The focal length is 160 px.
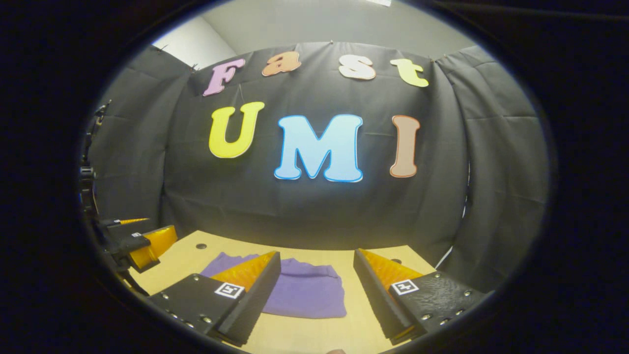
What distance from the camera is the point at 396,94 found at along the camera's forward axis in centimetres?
57.1

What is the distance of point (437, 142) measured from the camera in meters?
0.561

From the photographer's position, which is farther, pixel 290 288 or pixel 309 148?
pixel 309 148

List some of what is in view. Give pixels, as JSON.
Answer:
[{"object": "wooden table", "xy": [363, 324]}]

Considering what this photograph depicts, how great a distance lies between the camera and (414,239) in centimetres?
60.2

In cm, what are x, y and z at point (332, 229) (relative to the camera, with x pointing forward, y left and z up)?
(60.8, -7.0, -22.4)

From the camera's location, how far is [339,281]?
1.247 feet

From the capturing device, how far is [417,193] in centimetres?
59.6

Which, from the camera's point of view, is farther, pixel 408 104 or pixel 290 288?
pixel 408 104

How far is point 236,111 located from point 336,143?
490 mm

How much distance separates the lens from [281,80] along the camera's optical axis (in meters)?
0.593

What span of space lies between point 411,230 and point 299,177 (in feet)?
1.904

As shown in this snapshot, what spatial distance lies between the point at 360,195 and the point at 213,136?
2.338 feet

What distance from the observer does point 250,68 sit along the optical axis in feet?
1.936

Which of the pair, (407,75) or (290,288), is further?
(407,75)

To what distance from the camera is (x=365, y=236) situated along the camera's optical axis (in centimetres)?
61.3

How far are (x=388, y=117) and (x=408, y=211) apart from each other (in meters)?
0.474

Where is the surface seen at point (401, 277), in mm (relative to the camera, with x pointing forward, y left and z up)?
(77, -60, -76)
